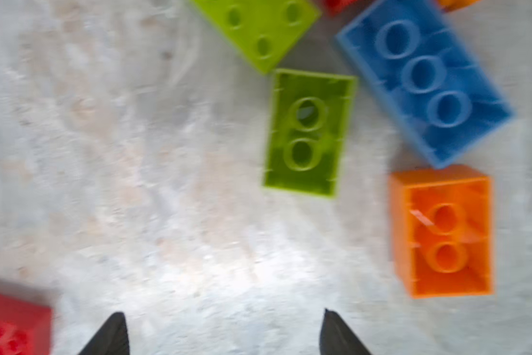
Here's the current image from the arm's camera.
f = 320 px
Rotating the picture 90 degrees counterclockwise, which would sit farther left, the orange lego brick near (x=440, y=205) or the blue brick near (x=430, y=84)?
The blue brick.
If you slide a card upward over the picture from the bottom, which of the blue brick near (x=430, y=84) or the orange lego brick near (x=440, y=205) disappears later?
The blue brick.
